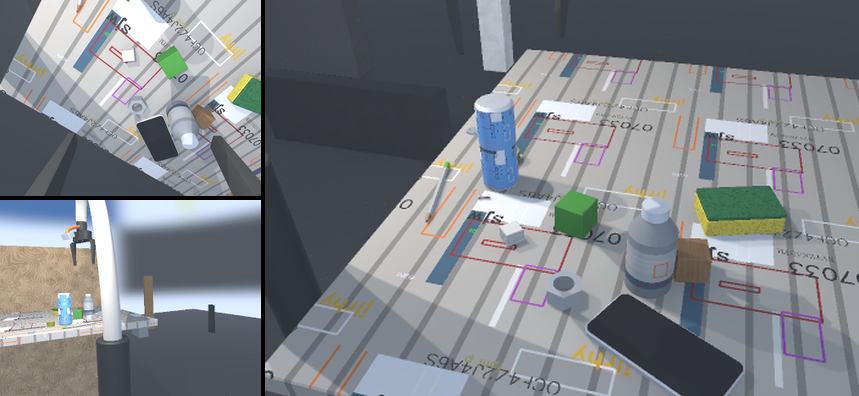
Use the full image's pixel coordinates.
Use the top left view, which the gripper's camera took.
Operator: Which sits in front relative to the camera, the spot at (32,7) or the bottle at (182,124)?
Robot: The bottle at (182,124)
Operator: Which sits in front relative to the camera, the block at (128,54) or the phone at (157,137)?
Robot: The block
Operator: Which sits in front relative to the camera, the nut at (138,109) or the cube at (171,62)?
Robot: The cube
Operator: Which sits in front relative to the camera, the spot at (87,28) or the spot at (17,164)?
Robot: The spot at (87,28)
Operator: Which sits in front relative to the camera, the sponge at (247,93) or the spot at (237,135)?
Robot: The sponge at (247,93)
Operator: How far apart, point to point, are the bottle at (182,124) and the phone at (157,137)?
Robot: 134 millimetres
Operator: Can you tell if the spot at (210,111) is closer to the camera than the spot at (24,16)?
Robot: Yep
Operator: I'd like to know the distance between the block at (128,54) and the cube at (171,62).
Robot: 86 millimetres
